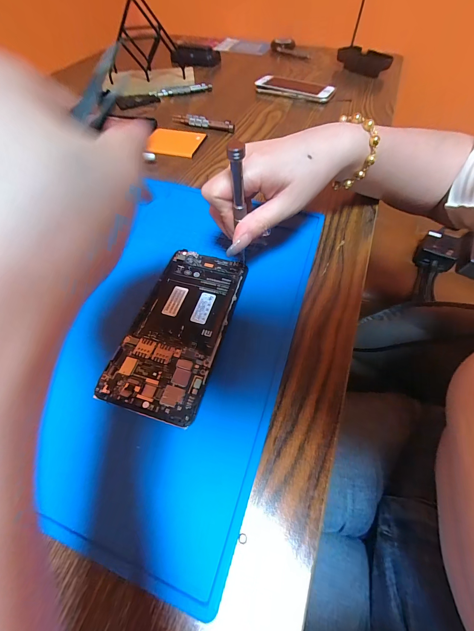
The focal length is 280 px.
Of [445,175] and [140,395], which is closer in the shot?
[140,395]

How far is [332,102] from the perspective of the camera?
466 millimetres

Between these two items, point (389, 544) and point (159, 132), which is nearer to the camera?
point (389, 544)

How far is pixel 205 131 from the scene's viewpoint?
414 millimetres

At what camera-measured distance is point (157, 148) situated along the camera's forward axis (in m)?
0.376

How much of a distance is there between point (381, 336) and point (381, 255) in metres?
0.305

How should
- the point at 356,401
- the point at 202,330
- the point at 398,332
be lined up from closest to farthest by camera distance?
the point at 202,330, the point at 356,401, the point at 398,332

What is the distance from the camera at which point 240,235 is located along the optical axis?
0.660ft

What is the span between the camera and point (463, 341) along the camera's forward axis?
0.440 m

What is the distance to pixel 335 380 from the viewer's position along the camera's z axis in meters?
0.199

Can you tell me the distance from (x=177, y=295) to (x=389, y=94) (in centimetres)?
67.6

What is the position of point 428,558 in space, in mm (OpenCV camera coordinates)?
(165, 210, 253)

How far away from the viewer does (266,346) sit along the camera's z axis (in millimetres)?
208

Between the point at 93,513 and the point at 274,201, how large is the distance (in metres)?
0.231

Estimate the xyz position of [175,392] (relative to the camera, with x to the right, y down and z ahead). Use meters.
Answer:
(-0.042, 0.052, 0.188)

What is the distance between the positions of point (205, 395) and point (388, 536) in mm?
259

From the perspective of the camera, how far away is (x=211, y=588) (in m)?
0.144

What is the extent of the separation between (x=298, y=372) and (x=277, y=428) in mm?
41

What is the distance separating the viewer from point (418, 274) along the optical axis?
0.656 meters

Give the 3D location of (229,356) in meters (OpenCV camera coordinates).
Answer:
(-0.006, 0.030, 0.205)

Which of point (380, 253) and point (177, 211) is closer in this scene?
point (177, 211)

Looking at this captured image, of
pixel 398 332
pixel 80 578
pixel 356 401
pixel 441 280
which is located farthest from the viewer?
pixel 441 280

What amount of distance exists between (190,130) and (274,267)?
1.013 ft
